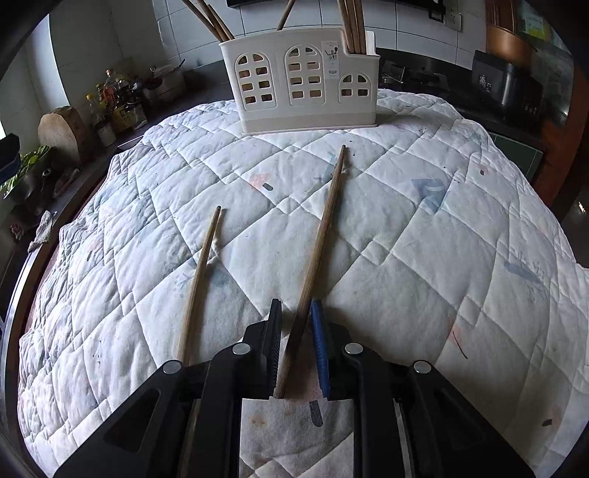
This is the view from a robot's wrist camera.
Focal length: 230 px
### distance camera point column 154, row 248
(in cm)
It's roughly 17.4 cm from the lens.

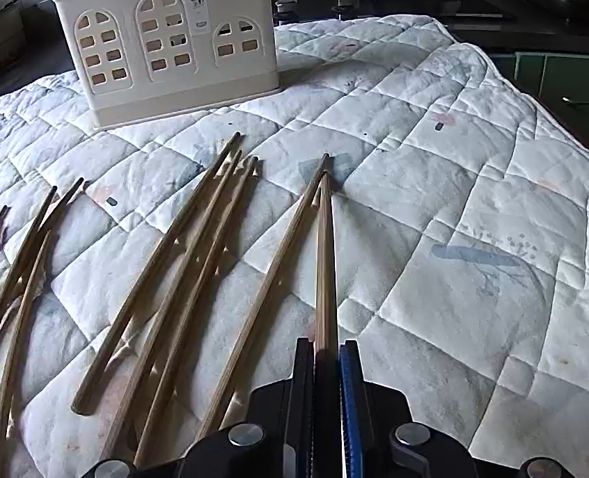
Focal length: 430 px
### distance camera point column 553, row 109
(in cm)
It's roughly 71.0 cm from the lens.

